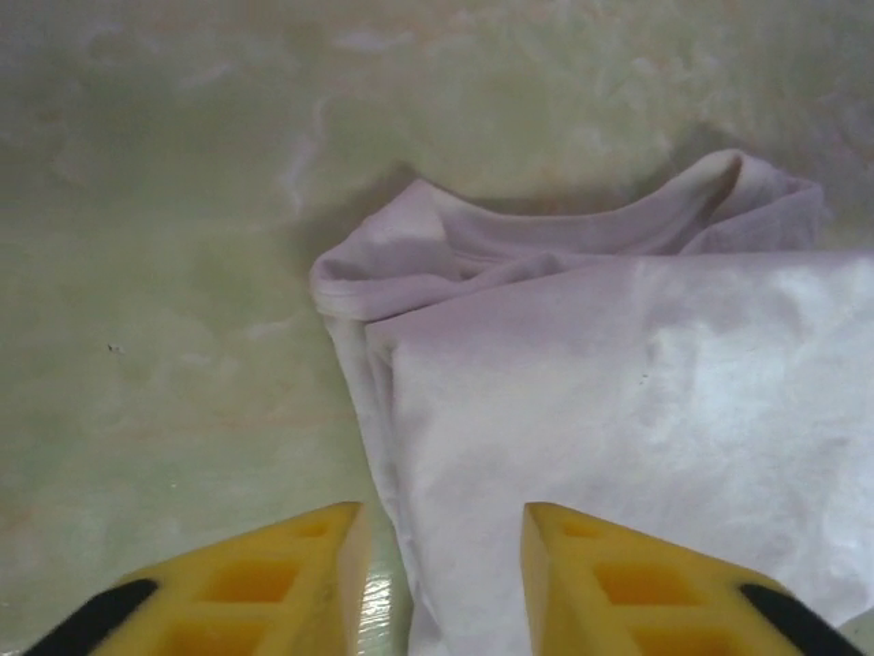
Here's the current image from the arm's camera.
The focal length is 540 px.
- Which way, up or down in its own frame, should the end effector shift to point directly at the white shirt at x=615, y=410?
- Down
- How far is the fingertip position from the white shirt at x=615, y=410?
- Approx. 120 millimetres
